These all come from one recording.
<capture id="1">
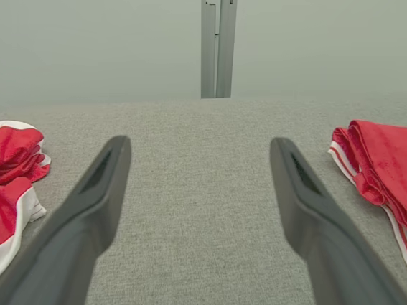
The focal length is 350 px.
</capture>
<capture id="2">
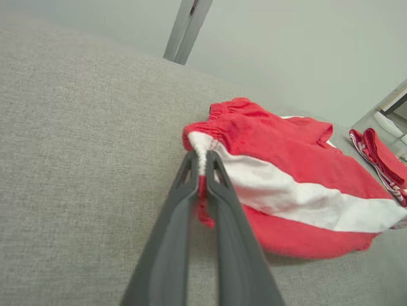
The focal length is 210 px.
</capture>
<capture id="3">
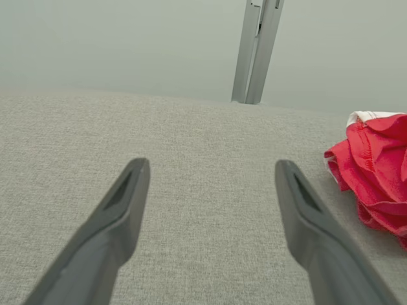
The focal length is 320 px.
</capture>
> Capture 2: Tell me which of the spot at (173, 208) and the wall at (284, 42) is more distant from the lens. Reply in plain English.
The wall at (284, 42), I'd say.
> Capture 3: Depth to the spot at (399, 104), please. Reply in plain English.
Estimated at 81.2 cm.
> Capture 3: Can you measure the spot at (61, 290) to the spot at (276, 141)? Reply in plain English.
33.8 cm
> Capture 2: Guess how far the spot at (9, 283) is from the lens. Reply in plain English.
Somewhere near 10.1 cm.
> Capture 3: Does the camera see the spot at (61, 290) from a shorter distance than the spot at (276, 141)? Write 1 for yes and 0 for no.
1
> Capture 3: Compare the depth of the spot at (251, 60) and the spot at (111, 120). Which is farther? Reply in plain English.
The spot at (251, 60) sits farther back.
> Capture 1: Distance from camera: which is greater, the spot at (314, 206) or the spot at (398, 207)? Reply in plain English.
Looks like the spot at (398, 207).
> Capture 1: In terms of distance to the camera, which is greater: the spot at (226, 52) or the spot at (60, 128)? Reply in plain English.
Looks like the spot at (226, 52).
